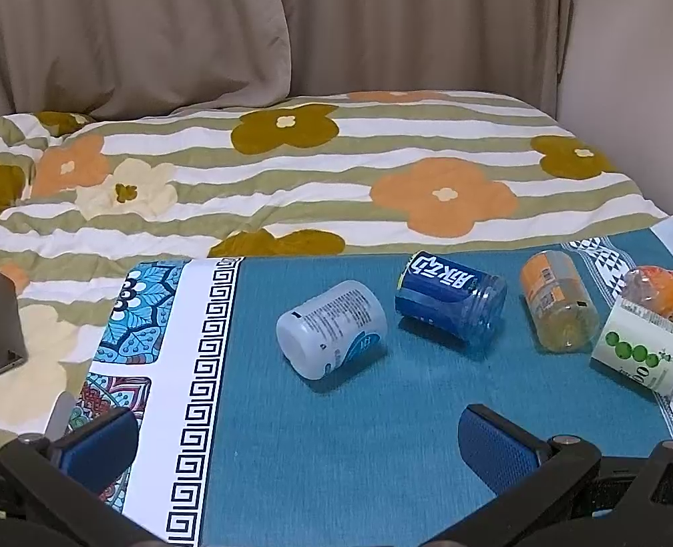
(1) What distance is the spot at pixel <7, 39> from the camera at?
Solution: The spot at pixel <7, 39> sits about 1177 mm away.
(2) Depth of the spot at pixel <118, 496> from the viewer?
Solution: I'd say 325 mm.
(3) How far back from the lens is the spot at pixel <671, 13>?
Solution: That's 861 mm.
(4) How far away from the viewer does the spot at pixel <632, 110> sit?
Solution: 1121 mm.
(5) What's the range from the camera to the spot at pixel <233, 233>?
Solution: Around 918 mm.
